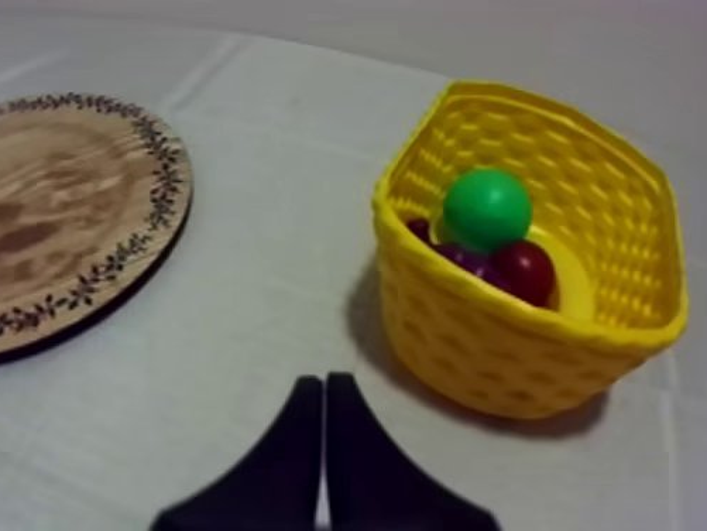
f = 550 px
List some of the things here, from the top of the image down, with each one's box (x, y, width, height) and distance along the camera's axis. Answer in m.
- yellow woven basket: [373, 82, 316, 336]; 0.381 m
- green ball: [443, 169, 89, 84]; 0.351 m
- purple grape bunch: [406, 219, 103, 72]; 0.328 m

